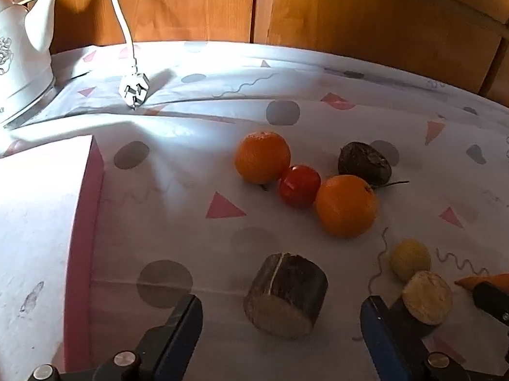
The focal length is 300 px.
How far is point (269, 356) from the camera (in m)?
0.133
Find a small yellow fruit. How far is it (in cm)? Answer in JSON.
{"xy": [410, 259], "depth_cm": 16.7}
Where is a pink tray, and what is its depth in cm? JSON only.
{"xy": [82, 251], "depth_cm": 13.4}
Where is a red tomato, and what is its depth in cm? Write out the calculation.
Pixel: (299, 185)
Edge pixels: (291, 206), (306, 166)
Size in the image = sqrt((306 - 291)**2 + (206 - 166)**2) = 43 px
True size ~ 2.8 cm
Distance from the camera = focal length * true size / size in the image = 300 * 2.8 / 43 = 19.5 cm
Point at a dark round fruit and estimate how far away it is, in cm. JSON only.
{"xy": [364, 165], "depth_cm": 21.7}
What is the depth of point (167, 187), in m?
0.194
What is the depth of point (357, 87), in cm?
33.1
